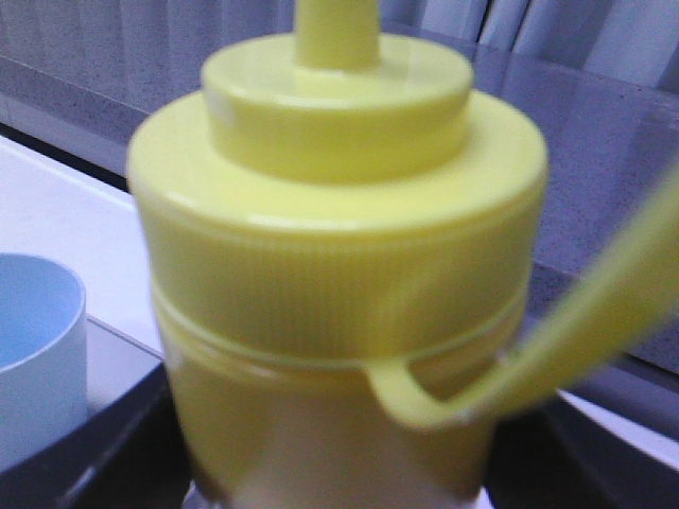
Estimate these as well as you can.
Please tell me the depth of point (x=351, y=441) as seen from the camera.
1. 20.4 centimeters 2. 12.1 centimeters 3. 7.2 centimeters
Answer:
3.
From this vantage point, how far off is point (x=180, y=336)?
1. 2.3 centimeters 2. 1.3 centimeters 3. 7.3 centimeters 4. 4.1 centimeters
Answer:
3.
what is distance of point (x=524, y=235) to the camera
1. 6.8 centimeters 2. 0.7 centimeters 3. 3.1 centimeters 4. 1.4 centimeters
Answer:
1.
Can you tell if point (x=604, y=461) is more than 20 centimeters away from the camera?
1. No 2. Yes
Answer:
1.
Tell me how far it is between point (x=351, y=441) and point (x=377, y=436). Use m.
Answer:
0.004 meters
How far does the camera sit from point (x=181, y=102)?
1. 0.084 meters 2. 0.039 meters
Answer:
1.
